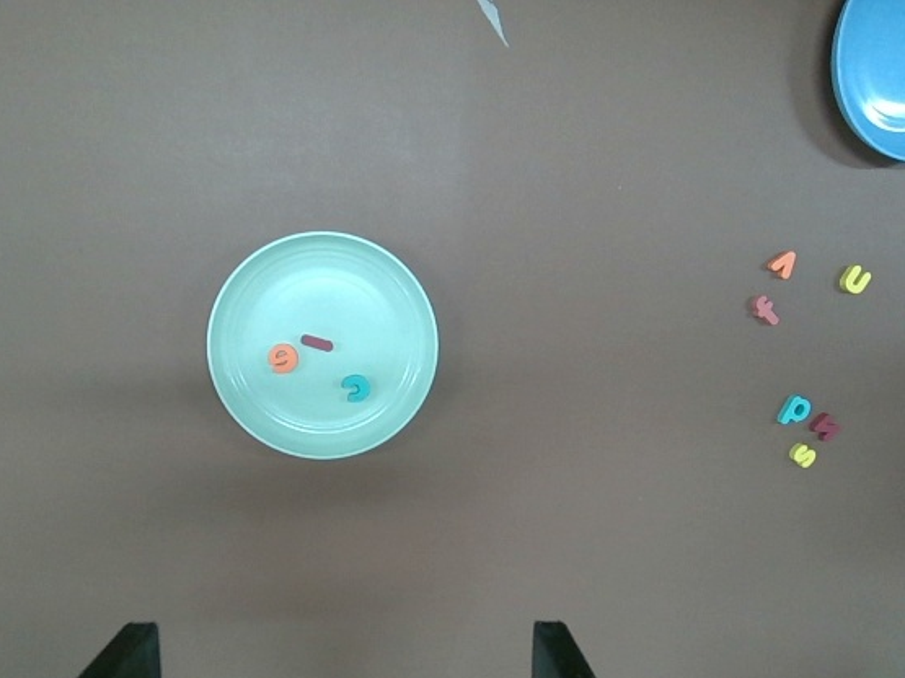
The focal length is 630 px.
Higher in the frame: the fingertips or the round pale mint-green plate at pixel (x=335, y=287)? the round pale mint-green plate at pixel (x=335, y=287)
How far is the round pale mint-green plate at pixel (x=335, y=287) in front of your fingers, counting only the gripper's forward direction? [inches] 15.7 inches
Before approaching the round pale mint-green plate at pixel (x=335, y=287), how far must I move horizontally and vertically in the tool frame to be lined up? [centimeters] 3.7 centimeters to the left; 12.3 centimeters up
